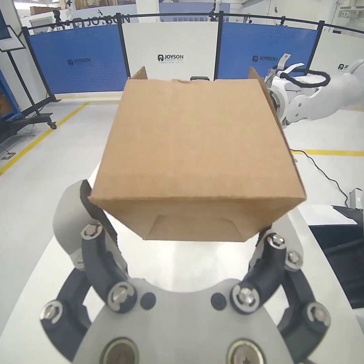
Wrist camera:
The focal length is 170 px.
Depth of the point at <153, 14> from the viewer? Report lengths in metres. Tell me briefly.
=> Estimated at 2.32 meters.
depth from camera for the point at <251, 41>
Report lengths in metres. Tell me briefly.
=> Depth: 2.40 meters.
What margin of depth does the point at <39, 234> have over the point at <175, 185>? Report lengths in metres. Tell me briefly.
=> Close to 0.98 meters.
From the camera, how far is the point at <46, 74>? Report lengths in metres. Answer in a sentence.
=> The depth is 2.81 meters.
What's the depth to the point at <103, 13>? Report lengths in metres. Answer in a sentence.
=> That's 2.52 meters.
